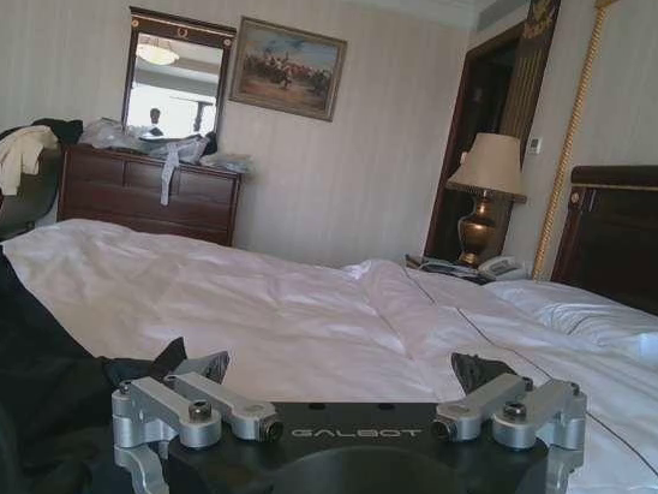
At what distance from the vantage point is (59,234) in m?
1.442

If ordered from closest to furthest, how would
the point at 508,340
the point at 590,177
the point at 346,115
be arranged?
1. the point at 508,340
2. the point at 590,177
3. the point at 346,115

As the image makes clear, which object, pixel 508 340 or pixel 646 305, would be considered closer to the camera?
pixel 508 340

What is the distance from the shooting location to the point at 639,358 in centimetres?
125.7

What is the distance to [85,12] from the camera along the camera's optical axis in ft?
11.010

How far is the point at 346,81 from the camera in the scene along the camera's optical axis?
3716 mm

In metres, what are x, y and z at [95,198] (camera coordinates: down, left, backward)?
(-0.323, 1.569, -3.111)

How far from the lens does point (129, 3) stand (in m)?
3.390

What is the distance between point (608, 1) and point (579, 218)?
3.424 ft

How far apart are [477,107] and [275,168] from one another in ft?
5.480

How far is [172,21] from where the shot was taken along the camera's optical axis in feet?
11.123

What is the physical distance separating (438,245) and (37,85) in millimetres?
3308

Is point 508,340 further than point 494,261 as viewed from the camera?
No

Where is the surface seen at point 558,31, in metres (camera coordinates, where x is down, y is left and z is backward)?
(-1.170, -1.249, -2.581)

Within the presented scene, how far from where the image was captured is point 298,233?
3852mm

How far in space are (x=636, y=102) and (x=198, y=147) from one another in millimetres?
2511

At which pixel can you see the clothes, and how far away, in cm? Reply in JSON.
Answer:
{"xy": [11, 408], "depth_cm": 41.2}

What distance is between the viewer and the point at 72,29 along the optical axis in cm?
336.0
